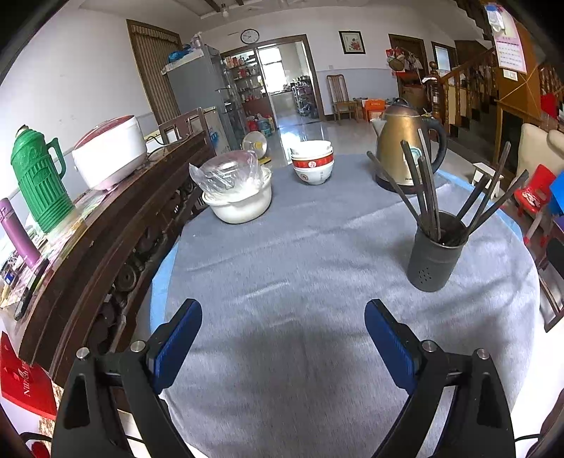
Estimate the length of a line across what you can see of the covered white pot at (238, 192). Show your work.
True size ≈ 17.9 cm
Opposite edges: (202, 199), (271, 175)
Size in the image = √((271 − 202)² + (199 − 175)²) = 73 px
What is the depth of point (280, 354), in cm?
26.4
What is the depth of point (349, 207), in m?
0.479
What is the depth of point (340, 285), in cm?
32.9
